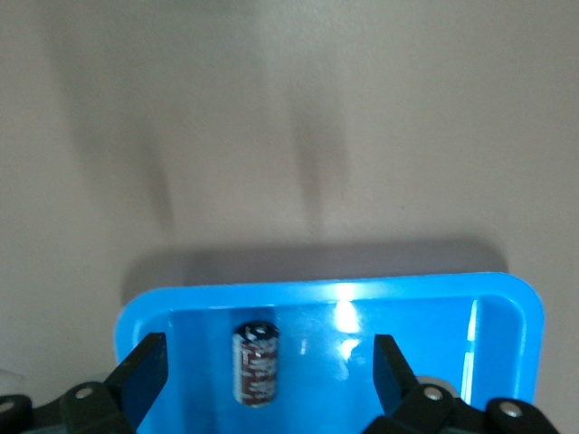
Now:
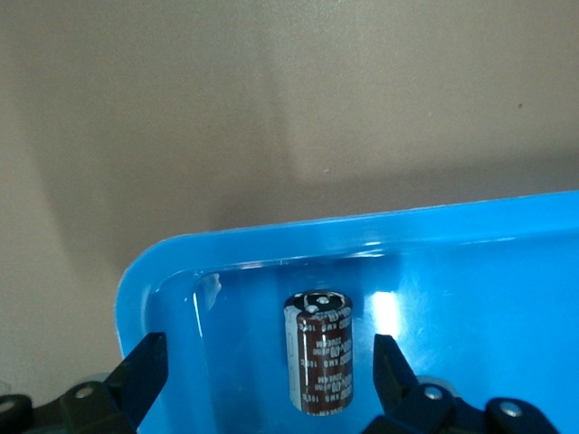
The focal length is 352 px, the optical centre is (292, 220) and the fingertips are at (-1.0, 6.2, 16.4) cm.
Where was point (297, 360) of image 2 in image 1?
[238, 371]
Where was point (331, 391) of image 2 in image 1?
[260, 392]
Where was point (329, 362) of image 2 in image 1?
[260, 373]
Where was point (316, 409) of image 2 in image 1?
[249, 403]
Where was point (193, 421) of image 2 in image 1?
[165, 409]
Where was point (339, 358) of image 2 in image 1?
[267, 371]
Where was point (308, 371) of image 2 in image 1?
[245, 378]
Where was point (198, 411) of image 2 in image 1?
[169, 402]
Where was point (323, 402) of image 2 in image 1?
[254, 399]
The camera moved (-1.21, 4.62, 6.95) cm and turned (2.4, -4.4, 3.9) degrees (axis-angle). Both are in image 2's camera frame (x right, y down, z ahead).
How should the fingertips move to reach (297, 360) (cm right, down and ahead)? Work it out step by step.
Match in image 1: (238, 371)
Lens distortion: small
Without the rotation = (238, 371) rotated by (-2.4, 4.4, -3.9) degrees = (276, 390)
Shift in y = 390 − 360 = 30 px
Pixels from centre = 390 − 220 = 170 px
Depth = (focal length × move down − pixels from centre × move ahead) / shift = (352 × 4.62 − 170 × 6.95) / 30 = (1626.24 − 1181.5) / 30 = 444.74 / 30 = 14.8 cm
Right of the camera = (x − centre x) × depth / focal length = (297 − 292) × 14.8 / 352 = 0.2 cm
Down from the camera = (y − centre y) × depth / focal length = (360 − 220) × 14.8 / 352 = 5.9 cm
From the fingertips = (right, down, depth) − fingertips = (0.2, 5.9, 14.8) − (-1.0, 6.2, 16.4) = (1.2, -0.3, -1.6) cm
Would closing now pinch that exact spot? yes
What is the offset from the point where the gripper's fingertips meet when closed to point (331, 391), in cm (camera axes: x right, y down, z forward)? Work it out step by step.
Match in image 1: (260, 392)
Lens distortion: small
Without the rotation = (260, 392) rotated by (-2.4, 4.4, -3.9) degrees = (299, 411)
Shift in x = 299 − 331 = -32 px
Pixels from centre = 299 − 292 = 7 px
Depth = (focal length × move right − pixels from centre × move ahead) / shift = (352 × (-1.21) − 7 × 6.95) / (-32) = (-425.92 − 48.65) / (-32) = -474.57 / (-32) = 14.8 cm
Right of the camera = (x − centre x) × depth / focal length = (331 − 292) × 14.8 / 352 = 1.6 cm
Down from the camera = (y − centre y) × depth / focal length = (391 − 220) × 14.8 / 352 = 7.2 cm
From the fingertips = (right, down, depth) − fingertips = (1.6, 7.2, 14.8) − (-1.0, 6.2, 16.4) = (2.6, 1.0, -1.6) cm
Would closing now pinch that exact spot? maybe
